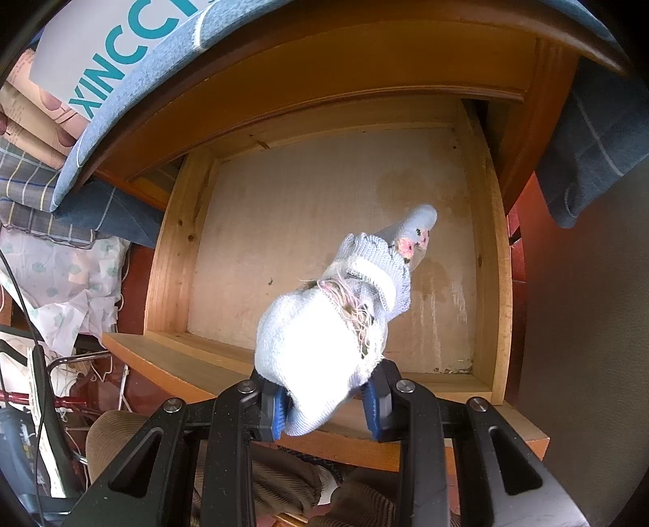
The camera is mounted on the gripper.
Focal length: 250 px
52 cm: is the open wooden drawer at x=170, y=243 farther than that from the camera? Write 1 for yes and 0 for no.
0
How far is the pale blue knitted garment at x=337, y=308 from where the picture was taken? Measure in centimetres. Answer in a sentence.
The camera is 8.2 cm from the pale blue knitted garment at x=337, y=308.
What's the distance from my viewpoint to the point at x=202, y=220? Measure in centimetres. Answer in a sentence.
It's 32.7 cm away.
